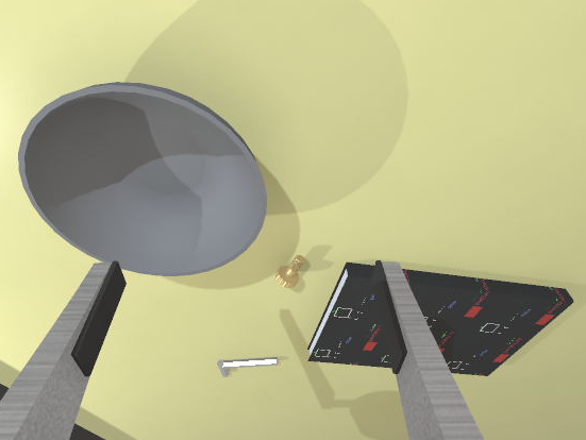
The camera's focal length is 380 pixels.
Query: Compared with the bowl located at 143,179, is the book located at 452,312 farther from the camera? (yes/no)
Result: yes
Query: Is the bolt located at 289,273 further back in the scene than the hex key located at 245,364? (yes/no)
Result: no
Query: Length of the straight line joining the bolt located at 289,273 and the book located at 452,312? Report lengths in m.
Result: 0.157
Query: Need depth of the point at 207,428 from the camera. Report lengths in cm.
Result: 55.4
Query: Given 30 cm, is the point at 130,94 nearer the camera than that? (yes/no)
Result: yes
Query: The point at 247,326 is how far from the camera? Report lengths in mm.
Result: 378
